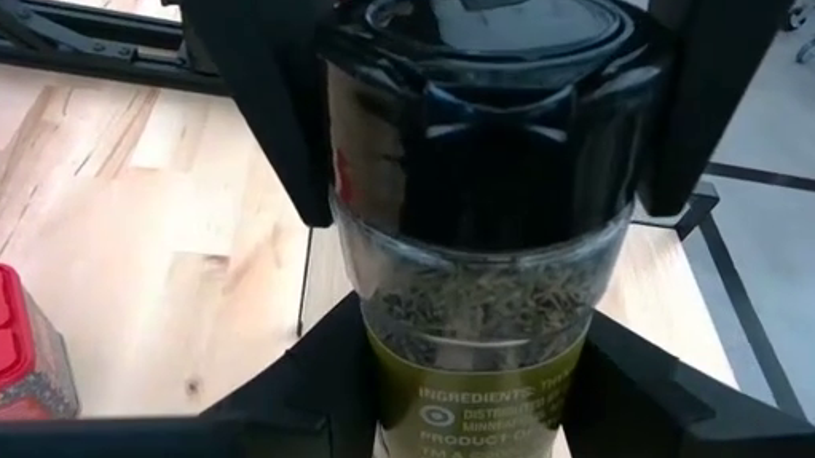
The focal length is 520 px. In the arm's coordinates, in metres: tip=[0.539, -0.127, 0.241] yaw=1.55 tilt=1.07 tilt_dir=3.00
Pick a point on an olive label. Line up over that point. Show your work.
Olive label: pixel (401, 414)
Going straight down, the gripper lands at: (469, 314)
Offset right in the image ≈ -0.015 m
Offset up in the image ≈ -0.024 m
Image right, in the arm's axes = (cos(yaw), sin(yaw)) = (cos(1.55), sin(1.55)) = (0.021, 1.000)
Image up, in the arm's axes = (-sin(yaw), cos(yaw)) = (-1.000, 0.021)
Move = offset right × image right + offset up × image up = -0.015 × (0.021, 1.000) + (-0.024) × (-1.000, 0.021) = (0.024, -0.016) m
Target = tip + move = (0.539, -0.127) + (0.024, -0.016) = (0.563, -0.143) m
Length of the move = √(0.024² + (-0.016)²) = 0.029 m
Lined up before the move (within 0.02 m)? 0.029 ≥ 0.02, so no
